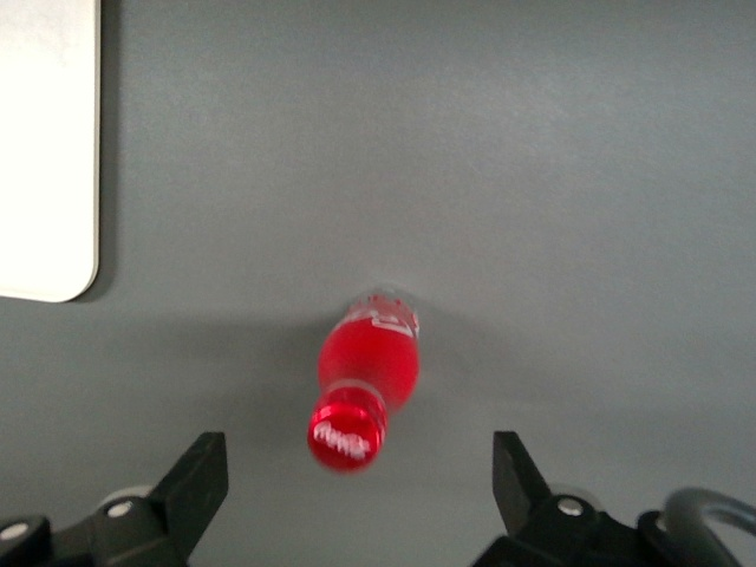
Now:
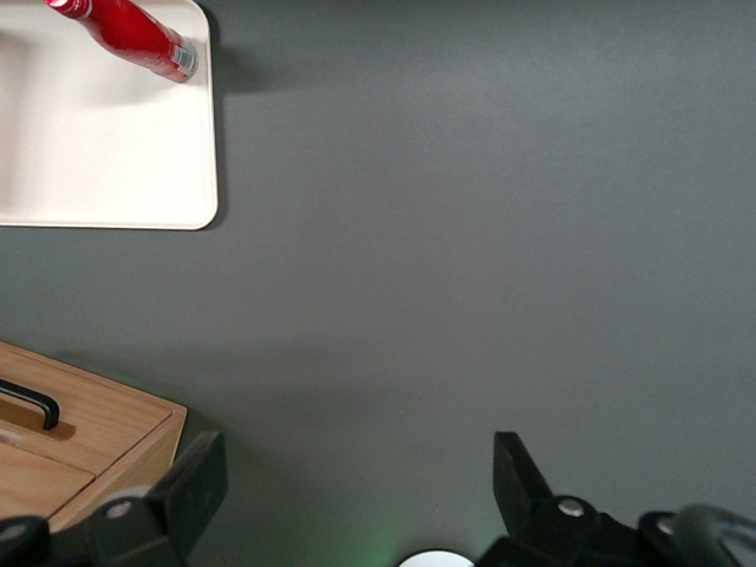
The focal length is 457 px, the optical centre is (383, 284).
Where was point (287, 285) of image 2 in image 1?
[203, 407]
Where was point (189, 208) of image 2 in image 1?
[51, 267]
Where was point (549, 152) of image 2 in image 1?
[667, 230]
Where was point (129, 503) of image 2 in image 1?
on the gripper
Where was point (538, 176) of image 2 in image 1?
[642, 268]
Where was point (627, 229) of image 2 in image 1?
out of view
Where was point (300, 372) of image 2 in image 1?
[215, 547]
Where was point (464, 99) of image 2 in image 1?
[528, 127]
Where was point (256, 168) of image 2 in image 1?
[166, 212]
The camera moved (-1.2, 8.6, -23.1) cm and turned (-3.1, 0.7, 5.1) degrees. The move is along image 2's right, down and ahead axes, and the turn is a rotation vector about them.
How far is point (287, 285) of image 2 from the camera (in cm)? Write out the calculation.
In image 1: (203, 407)
Lens distortion: small
Without the rotation = (203, 407) rotated by (3.1, -0.7, -5.1) degrees = (210, 397)
Disparity in y = 397 − 285 = 112 px
Pixels from centre = 397 − 284 = 113 px
Depth = (focal length × move down − pixels from centre × move ahead) / disparity = (457 × 8.6 − 113 × (-23.1)) / 112 = (3930.2 − (-2610.3)) / 112 = 6540.5 / 112 = 58.4 cm
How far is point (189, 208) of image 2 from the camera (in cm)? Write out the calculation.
In image 1: (51, 267)
Lens distortion: small
Without the rotation = (51, 267) rotated by (3.1, -0.7, -5.1) degrees = (41, 272)
Disparity in x = 41 − 189 = -148 px
Pixels from centre = 41 − 383 = -342 px
Depth = (focal length × move right − pixels from centre × move ahead) / disparity = (457 × (-1.2) − (-342) × (-23.1)) / (-148) = (-548.4 − 7900.2) / (-148) = -8448.6 / (-148) = 57.1 cm
